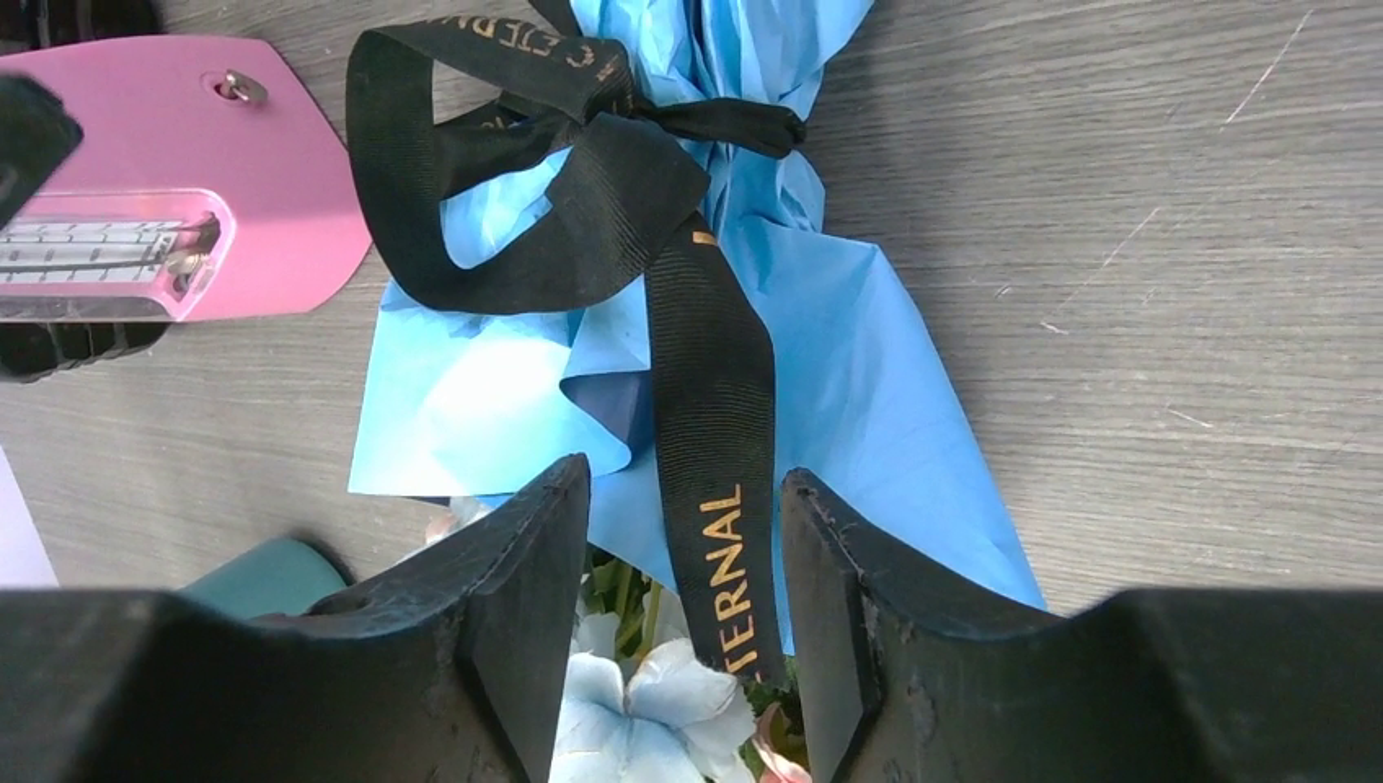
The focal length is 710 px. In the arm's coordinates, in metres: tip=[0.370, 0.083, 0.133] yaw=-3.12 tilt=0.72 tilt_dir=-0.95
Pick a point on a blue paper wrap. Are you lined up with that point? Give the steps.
Blue paper wrap: at (473, 420)
Spot straight below the gripper: (681, 473)
Offset right in the picture ≈ -0.060 m
Offset up in the picture ≈ 0.001 m
Picture right, in the arm's axes = (cos(yaw), sin(yaw)) = (cos(-3.12), sin(-3.12)) = (-1.000, -0.022)
Picture up, in the arm's axes = (-sin(yaw), cos(yaw)) = (0.022, -1.000)
Move = offset right · picture right + offset up · picture up = -0.060 · (-1.000, -0.022) + 0.001 · (0.022, -1.000) = (0.060, 0.000) m
New position = tip + move = (0.370, 0.083) + (0.060, 0.000) = (0.430, 0.083) m
Length of the move = √(0.060² + 0.000²) = 0.060 m
Lined up (within 0.02 m)? 0.060 ≥ 0.02, so no
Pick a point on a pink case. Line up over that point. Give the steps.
Pink case: at (189, 154)
Spot straight below the gripper: (681, 473)
Offset right in the picture ≈ -0.241 m
Offset up in the picture ≈ 0.068 m
Picture right, in the arm's axes = (cos(yaw), sin(yaw)) = (cos(-3.12), sin(-3.12)) = (-1.000, -0.022)
Picture up, in the arm's axes = (-sin(yaw), cos(yaw)) = (0.022, -1.000)
Move = offset right · picture right + offset up · picture up = -0.241 · (-1.000, -0.022) + 0.068 · (0.022, -1.000) = (0.242, -0.063) m
New position = tip + move = (0.370, 0.083) + (0.242, -0.063) = (0.612, 0.020) m
Length of the move = √(0.242² + (-0.063)²) = 0.250 m
Already lined up (within 0.02 m)? 0.250 ≥ 0.02, so no
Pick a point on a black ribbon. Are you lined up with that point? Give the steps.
Black ribbon: at (622, 229)
Spot straight below the gripper: (681, 473)
Offset right in the picture ≈ -0.009 m
Offset up in the picture ≈ 0.050 m
Picture right, in the arm's axes = (cos(yaw), sin(yaw)) = (cos(-3.12), sin(-3.12)) = (-1.000, -0.022)
Picture up, in the arm's axes = (-sin(yaw), cos(yaw)) = (0.022, -1.000)
Move = offset right · picture right + offset up · picture up = -0.009 · (-1.000, -0.022) + 0.050 · (0.022, -1.000) = (0.010, -0.050) m
New position = tip + move = (0.370, 0.083) + (0.010, -0.050) = (0.380, 0.033) m
Length of the move = √(0.010² + (-0.050)²) = 0.051 m
Lined up (within 0.02 m)? 0.051 ≥ 0.02, so no
